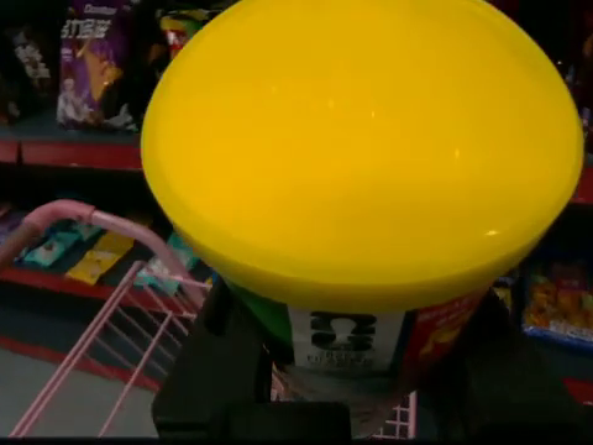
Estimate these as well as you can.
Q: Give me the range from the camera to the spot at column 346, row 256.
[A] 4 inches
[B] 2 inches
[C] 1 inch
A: [B]
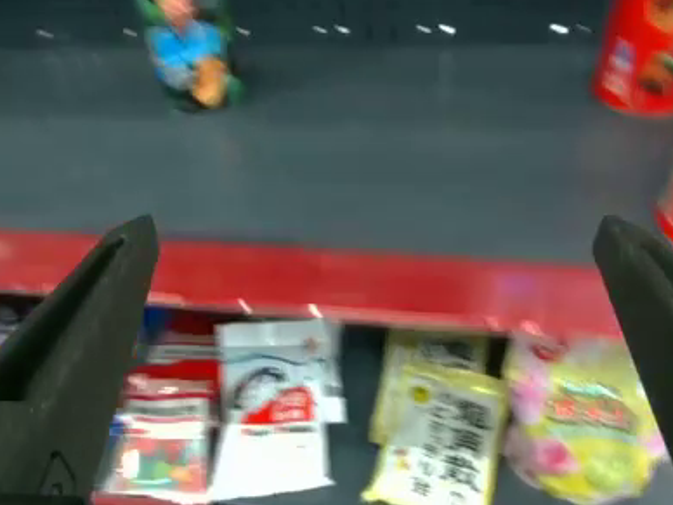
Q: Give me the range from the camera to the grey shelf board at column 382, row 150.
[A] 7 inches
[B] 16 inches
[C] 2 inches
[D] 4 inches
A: [B]
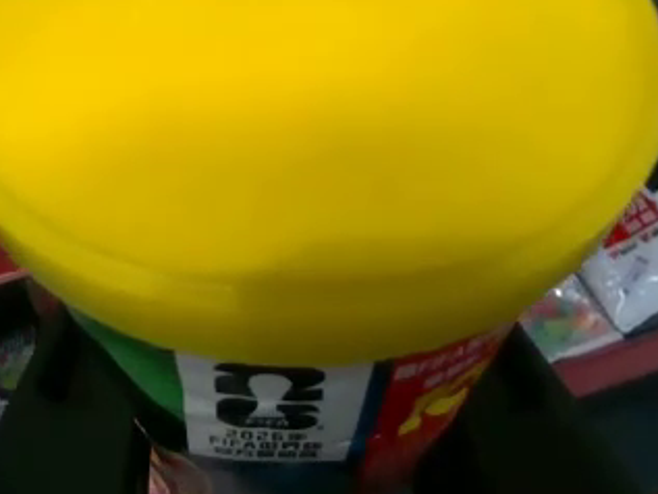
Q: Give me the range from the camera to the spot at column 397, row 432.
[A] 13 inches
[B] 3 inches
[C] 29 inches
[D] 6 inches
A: [B]
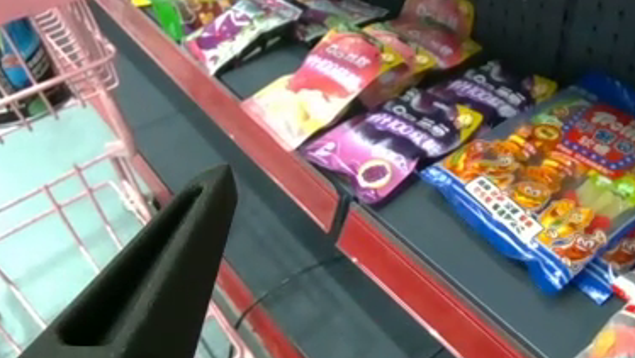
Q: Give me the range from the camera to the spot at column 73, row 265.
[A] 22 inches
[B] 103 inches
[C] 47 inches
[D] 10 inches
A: [C]
